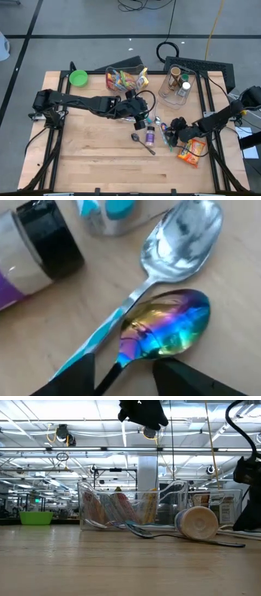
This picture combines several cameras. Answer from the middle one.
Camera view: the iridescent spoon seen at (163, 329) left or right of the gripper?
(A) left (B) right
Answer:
(B) right
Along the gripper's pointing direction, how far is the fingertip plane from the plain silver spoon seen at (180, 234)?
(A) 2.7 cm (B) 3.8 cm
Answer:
(A) 2.7 cm
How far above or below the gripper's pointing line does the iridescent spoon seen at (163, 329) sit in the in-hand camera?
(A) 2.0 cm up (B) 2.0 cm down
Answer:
(A) 2.0 cm up
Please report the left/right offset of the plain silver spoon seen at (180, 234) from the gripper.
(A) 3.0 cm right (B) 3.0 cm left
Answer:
(A) 3.0 cm right
